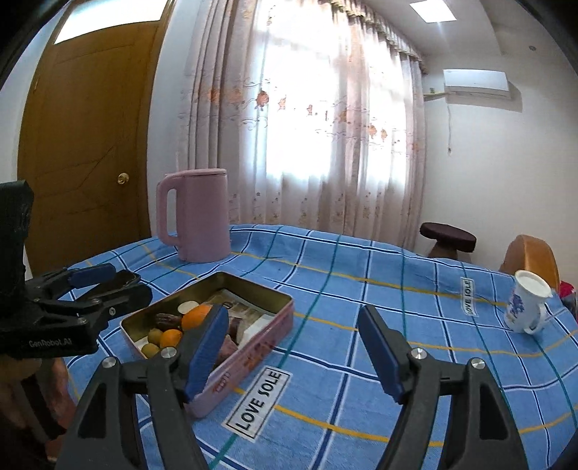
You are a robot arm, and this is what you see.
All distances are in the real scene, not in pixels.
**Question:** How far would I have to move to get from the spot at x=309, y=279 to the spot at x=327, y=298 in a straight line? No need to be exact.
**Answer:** Approx. 3 inches

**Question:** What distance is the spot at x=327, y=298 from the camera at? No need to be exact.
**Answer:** Approx. 15 inches

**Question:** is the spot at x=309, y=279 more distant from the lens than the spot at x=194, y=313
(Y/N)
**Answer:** Y

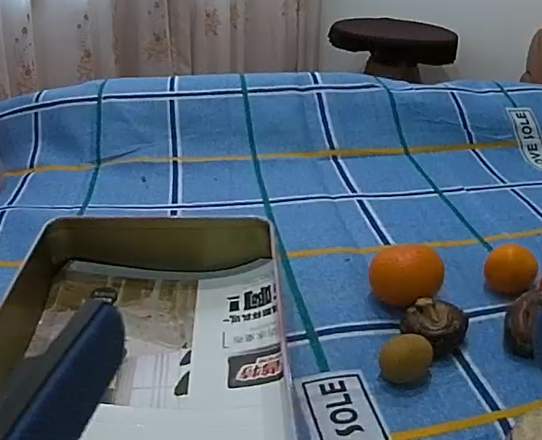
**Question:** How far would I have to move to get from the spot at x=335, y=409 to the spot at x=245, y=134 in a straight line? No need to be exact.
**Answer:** Approx. 12 inches

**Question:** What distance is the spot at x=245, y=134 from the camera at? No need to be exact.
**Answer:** Approx. 19 inches

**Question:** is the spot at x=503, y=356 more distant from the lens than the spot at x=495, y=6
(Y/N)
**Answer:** N

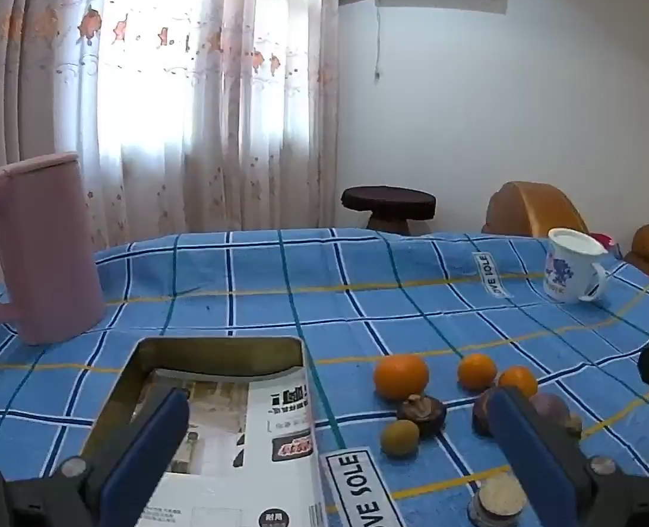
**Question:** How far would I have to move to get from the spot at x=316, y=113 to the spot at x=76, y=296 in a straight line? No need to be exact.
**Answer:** Approx. 85 inches

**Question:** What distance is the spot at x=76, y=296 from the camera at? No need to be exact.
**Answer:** Approx. 14 inches

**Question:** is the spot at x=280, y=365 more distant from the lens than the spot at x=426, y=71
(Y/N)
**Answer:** N

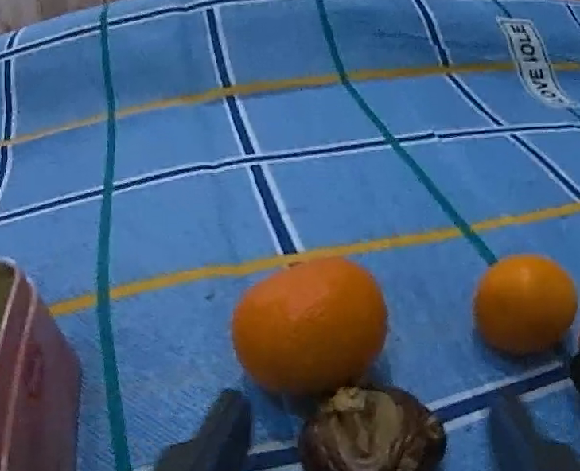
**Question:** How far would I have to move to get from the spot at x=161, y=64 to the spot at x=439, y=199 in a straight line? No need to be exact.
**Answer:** Approx. 8 inches

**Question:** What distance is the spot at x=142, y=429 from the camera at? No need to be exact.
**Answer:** Approx. 5 inches

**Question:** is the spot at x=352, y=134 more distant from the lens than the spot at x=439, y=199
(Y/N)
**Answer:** Y

